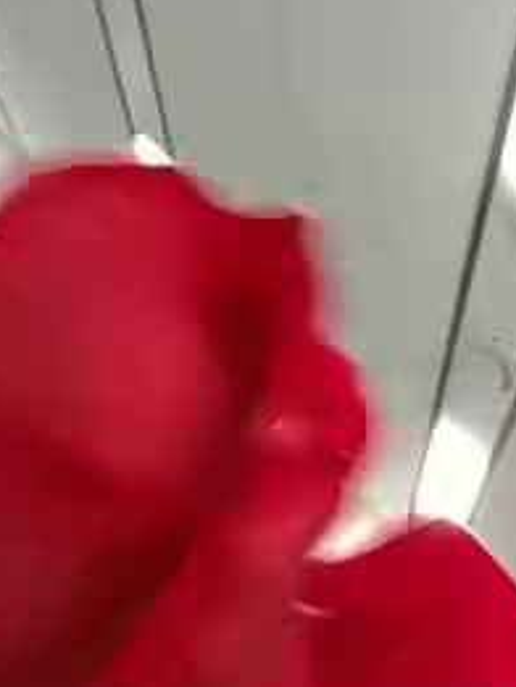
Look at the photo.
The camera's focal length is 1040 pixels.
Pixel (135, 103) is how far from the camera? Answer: 4.94 m
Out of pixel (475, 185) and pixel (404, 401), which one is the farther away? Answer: pixel (404, 401)
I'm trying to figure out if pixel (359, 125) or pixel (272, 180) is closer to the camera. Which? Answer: pixel (359, 125)
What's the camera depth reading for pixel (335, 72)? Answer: 3.50 m
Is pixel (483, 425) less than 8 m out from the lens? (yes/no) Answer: yes
